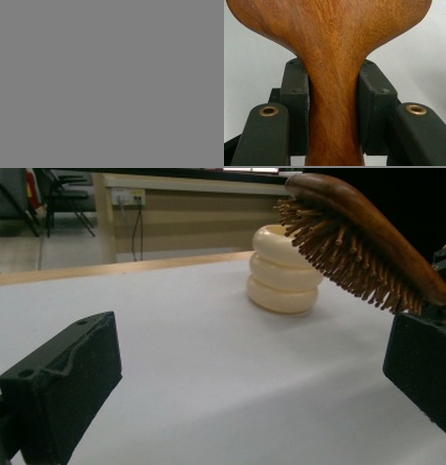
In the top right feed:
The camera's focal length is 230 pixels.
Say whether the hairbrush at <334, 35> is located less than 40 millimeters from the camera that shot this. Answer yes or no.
no
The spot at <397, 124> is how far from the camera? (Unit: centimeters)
around 7.2 centimeters
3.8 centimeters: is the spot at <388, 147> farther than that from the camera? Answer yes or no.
yes
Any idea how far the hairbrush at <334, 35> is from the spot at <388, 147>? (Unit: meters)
around 0.043 meters
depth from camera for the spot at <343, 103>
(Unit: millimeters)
around 86 millimeters
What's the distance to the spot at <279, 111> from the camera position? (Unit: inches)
around 2.7 inches
